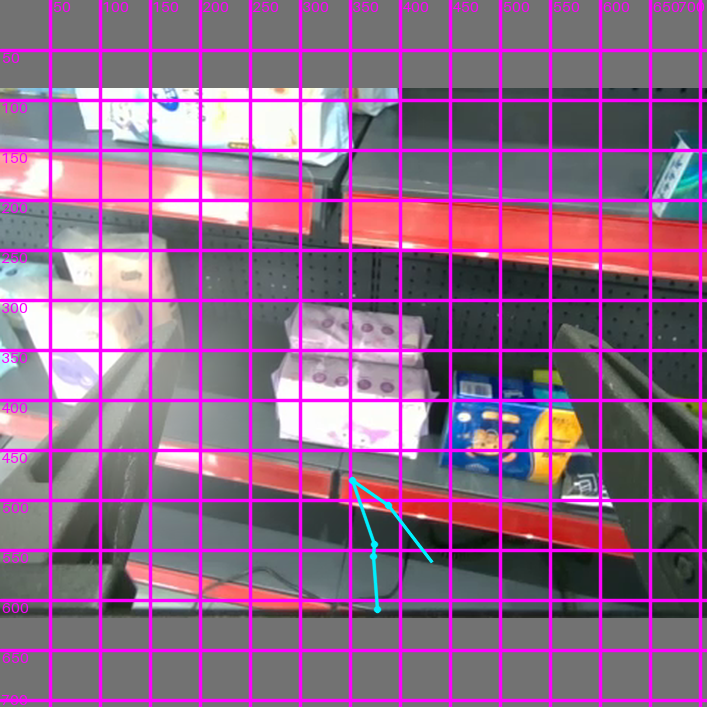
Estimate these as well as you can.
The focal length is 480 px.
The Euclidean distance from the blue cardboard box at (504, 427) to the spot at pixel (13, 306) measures 0.76 m.
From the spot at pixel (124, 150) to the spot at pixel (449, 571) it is 0.86 m.
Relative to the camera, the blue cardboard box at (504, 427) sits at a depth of 0.61 m.
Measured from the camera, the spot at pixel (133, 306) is 0.64 m away.
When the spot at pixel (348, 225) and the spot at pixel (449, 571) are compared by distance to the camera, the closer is the spot at pixel (348, 225).
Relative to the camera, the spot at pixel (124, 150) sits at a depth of 0.42 m.
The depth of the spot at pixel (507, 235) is 0.38 m.
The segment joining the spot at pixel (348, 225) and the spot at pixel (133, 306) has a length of 0.38 m.
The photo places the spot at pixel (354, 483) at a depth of 0.65 m.
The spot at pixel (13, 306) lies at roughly 0.74 m from the camera.
